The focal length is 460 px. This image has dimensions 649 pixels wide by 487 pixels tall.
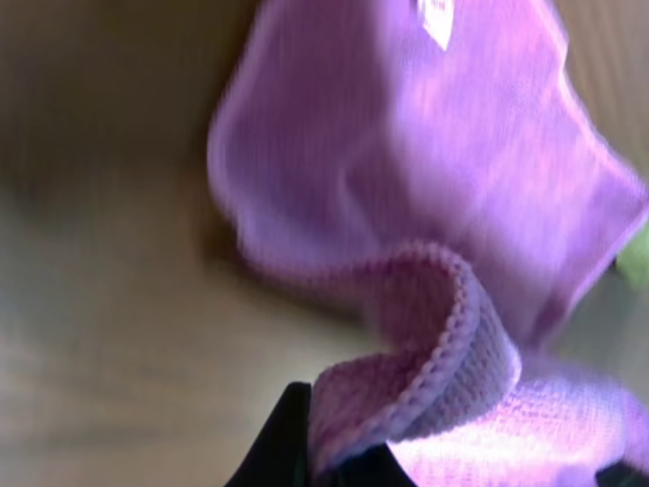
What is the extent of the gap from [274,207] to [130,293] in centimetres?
5.2

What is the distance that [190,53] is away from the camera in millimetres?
117

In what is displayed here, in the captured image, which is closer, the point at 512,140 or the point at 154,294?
the point at 154,294

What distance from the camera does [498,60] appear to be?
0.194 metres

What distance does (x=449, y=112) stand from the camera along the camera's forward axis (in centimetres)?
18.7

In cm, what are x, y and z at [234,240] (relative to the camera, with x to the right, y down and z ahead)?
(-2.9, -0.1, 14.6)

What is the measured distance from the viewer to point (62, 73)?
101 millimetres

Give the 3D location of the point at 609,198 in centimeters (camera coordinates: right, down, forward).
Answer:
(18.7, -3.0, 30.2)

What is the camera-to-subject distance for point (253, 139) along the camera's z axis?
13.7 cm

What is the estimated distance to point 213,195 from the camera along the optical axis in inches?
5.34

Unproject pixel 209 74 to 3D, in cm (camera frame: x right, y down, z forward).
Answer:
(-3.1, -4.6, 12.2)

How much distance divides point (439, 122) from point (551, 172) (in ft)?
0.351

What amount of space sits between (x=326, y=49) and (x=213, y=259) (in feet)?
0.245

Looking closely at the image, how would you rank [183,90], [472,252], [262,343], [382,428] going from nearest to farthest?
[382,428] < [183,90] < [262,343] < [472,252]

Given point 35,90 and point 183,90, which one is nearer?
point 35,90

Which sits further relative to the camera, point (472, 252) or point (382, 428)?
point (472, 252)

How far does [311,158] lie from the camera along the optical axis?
0.498 feet

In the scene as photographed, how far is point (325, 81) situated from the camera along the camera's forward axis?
0.145 m

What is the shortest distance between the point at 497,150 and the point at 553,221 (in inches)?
3.45

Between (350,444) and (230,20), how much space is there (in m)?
0.108

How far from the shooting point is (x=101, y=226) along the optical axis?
4.66 inches

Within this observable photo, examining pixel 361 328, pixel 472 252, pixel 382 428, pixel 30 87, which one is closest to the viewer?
pixel 382 428

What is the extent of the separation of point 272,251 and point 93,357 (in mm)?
63
